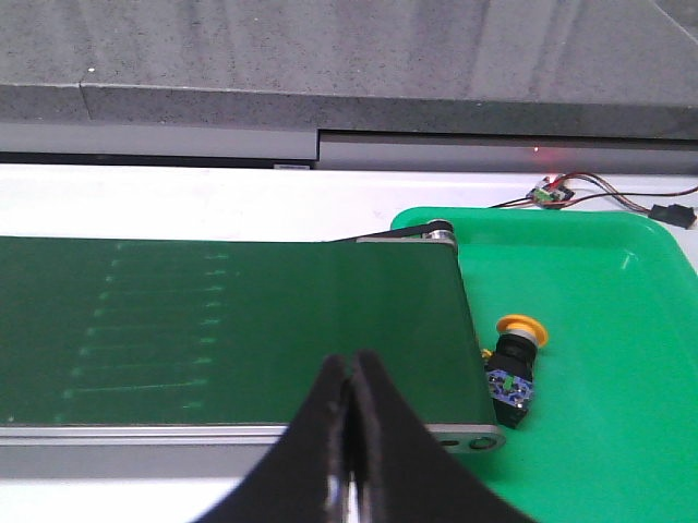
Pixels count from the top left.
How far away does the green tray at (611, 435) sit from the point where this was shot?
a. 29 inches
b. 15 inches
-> b.
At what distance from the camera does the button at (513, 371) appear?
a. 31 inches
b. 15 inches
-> b.
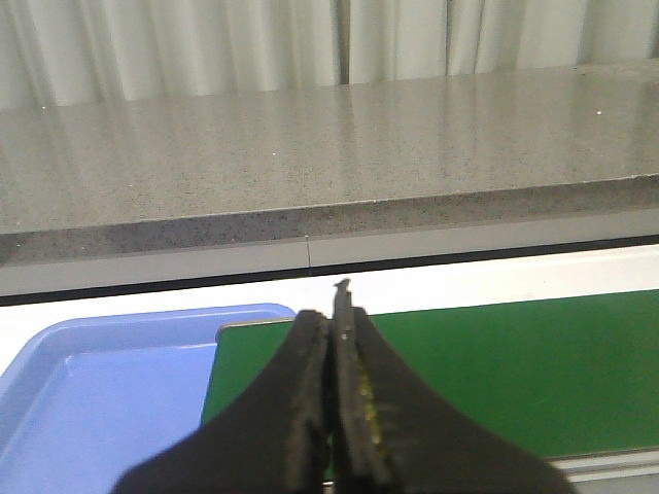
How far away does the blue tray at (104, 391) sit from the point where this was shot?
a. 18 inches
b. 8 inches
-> a.
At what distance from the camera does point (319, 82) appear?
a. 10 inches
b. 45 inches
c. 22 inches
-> b.
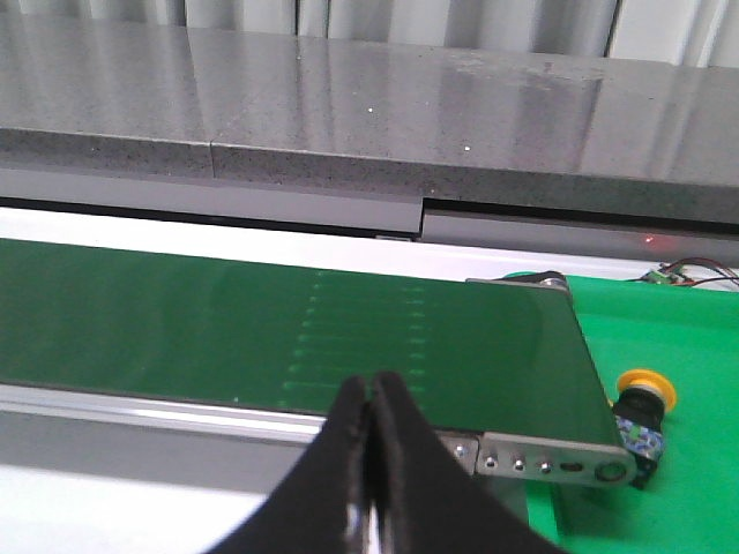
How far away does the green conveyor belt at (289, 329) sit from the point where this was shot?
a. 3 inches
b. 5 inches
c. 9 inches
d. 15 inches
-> d.
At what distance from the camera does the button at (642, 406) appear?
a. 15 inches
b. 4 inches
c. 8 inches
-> a.
